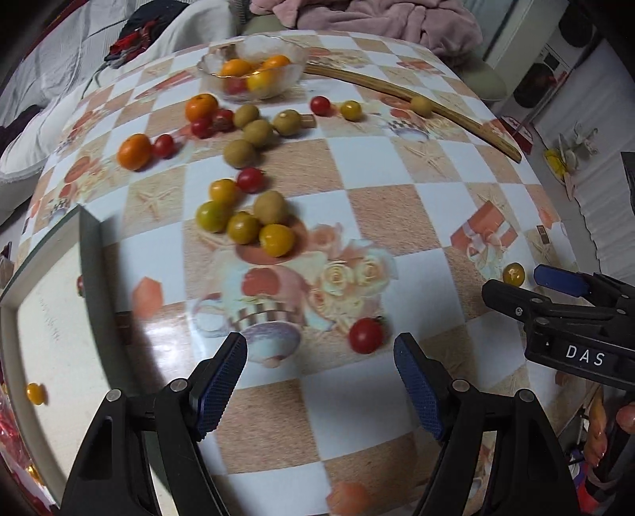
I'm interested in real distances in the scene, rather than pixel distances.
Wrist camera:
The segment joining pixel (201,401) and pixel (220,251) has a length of 12 cm.
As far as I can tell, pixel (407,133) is 22 cm from the camera.
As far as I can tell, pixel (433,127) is 24 cm from the camera.
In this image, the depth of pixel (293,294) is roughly 16 cm.
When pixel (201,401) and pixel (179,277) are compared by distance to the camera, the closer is pixel (201,401).
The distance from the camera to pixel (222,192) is 16 cm.
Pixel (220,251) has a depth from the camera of 16 cm.
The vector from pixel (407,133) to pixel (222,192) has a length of 20 cm.
